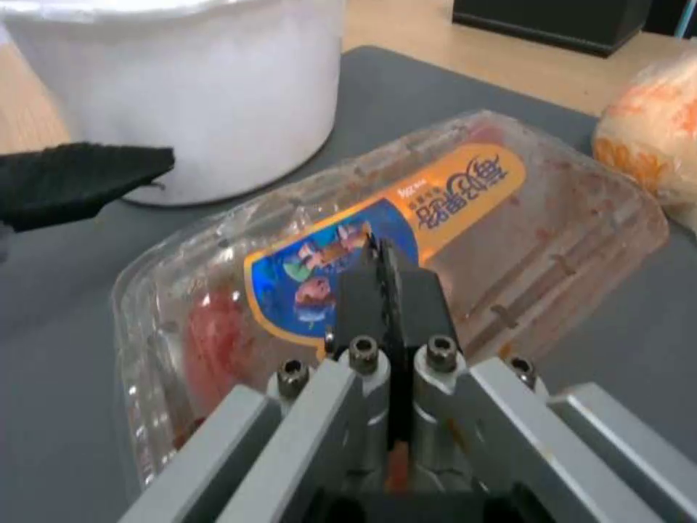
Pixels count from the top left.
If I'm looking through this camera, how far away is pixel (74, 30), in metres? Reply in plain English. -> 0.151 meters or so.
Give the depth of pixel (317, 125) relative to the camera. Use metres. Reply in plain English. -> 0.238 meters.
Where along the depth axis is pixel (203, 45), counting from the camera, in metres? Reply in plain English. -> It's 0.165 meters away.
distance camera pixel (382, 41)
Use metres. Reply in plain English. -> 0.441 meters from the camera.
